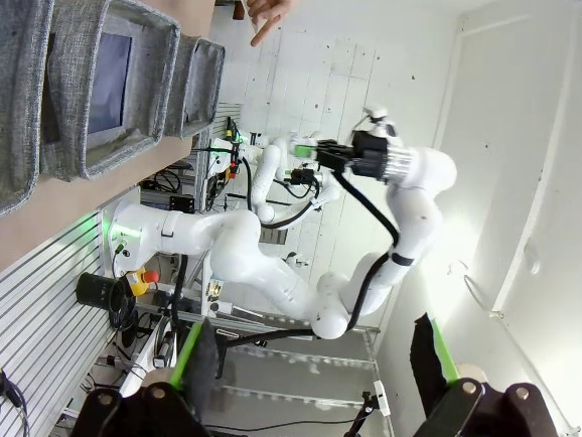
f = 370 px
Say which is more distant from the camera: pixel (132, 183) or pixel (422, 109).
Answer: pixel (422, 109)
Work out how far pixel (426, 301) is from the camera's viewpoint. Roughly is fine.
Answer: 3.2 meters
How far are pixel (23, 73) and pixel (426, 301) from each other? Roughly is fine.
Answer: 3.4 meters
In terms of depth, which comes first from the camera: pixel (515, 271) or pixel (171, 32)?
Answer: pixel (171, 32)
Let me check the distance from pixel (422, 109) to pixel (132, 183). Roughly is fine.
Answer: 3.3 meters
